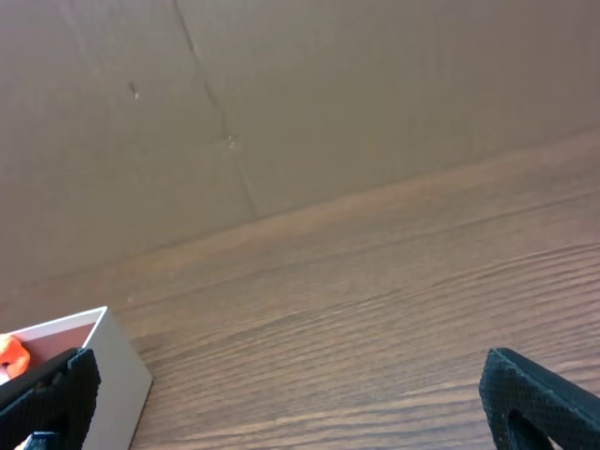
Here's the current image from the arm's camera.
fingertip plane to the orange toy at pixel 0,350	19.0 cm
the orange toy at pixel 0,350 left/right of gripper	left
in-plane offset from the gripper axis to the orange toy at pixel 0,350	left by 24.0 cm, down by 16.7 cm
